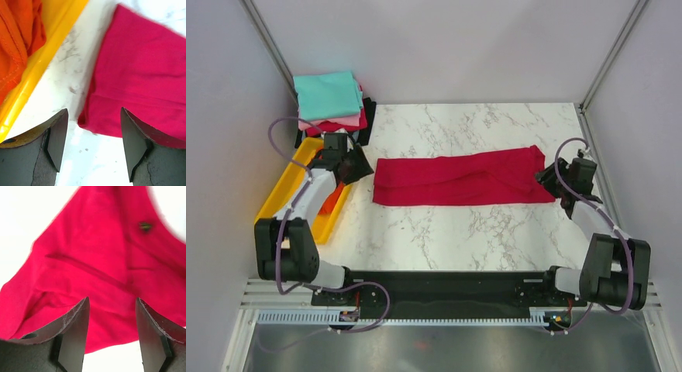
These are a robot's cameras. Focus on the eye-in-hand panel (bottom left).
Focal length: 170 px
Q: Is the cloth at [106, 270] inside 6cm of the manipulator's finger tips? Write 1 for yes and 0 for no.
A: 0
